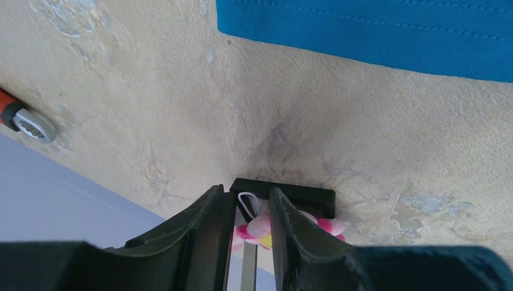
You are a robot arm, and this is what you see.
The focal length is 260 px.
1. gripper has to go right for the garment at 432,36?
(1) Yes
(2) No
1
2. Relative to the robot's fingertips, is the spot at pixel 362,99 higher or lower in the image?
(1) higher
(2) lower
1
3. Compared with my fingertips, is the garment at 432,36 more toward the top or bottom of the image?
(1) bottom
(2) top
2
